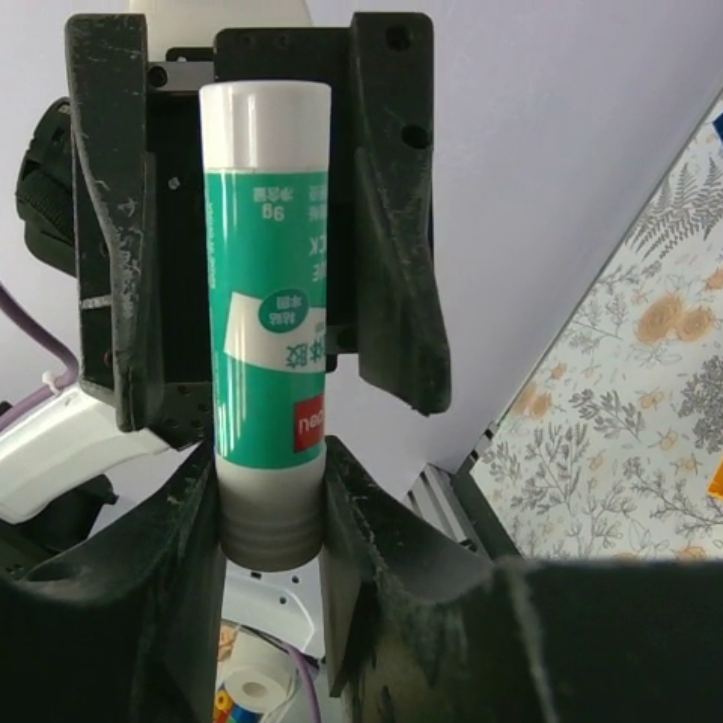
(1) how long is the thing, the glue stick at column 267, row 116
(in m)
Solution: roughly 0.080 meters
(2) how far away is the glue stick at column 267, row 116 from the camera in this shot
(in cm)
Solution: roughly 9.1 centimeters
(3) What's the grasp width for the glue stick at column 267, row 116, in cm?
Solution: roughly 1.8 centimeters
